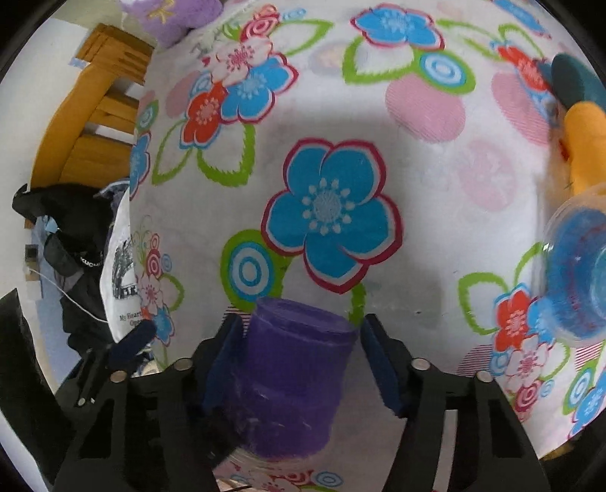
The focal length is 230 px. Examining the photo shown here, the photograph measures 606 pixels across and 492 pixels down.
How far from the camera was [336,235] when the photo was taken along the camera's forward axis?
13.4 cm

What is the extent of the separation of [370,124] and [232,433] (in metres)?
0.189

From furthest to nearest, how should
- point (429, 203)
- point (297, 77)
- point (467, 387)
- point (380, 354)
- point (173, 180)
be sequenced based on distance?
point (173, 180) > point (297, 77) > point (429, 203) > point (380, 354) > point (467, 387)

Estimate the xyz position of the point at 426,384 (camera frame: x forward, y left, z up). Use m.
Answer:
(0.063, -0.043, -0.043)

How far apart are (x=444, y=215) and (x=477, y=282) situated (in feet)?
0.146

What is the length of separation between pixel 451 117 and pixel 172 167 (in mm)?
230

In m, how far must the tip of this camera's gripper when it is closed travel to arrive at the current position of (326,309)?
0.018

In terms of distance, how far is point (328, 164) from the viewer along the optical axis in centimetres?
13.4

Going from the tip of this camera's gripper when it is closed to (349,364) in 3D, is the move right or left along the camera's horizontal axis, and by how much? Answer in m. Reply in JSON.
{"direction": "right", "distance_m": 0.029}

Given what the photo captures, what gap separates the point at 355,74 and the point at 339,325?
0.164 metres

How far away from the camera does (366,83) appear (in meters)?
0.121

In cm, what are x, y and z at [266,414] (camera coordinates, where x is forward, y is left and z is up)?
(9.0, 1.6, -7.2)

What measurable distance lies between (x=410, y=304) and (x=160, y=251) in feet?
0.680

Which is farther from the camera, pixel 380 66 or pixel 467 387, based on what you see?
pixel 380 66

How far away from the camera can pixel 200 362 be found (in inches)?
3.10

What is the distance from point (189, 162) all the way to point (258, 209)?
0.089 meters

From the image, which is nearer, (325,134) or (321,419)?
(321,419)

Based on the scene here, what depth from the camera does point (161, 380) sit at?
0.065 meters

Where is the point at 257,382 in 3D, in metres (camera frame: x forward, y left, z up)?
(0.097, 0.020, -0.058)

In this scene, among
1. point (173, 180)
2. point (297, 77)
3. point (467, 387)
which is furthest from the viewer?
point (173, 180)

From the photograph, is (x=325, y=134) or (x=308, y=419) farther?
(x=325, y=134)

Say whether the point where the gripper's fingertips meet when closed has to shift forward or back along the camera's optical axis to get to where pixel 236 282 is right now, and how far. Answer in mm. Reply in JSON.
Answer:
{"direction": "forward", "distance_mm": 31}

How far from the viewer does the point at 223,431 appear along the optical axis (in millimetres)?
85

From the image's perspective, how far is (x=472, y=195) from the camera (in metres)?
0.104

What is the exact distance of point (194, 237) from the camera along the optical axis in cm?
17.3

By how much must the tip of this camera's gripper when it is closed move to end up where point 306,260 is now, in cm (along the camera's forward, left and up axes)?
(1.2, -0.2, 3.6)

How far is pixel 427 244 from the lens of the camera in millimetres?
116
